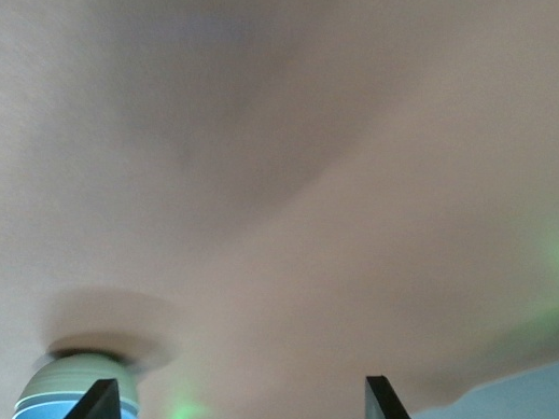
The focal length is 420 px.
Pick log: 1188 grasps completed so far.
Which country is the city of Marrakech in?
Marrakech is in Morocco.
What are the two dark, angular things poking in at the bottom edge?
The gripper's fingertips
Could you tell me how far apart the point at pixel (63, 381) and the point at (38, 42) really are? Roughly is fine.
The segment joining the point at pixel (63, 381) and the point at (38, 42) has a length of 37 centimeters.
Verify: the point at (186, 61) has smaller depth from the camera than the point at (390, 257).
Yep.
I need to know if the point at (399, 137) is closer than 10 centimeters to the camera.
Nope.
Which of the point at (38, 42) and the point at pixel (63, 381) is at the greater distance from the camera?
Of the point at (38, 42) and the point at pixel (63, 381), the one farther from the camera is the point at pixel (63, 381).
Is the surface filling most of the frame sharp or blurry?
Soft and blurry
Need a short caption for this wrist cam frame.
Gripper tips over a plain pale surface
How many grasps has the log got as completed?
1188 grasps
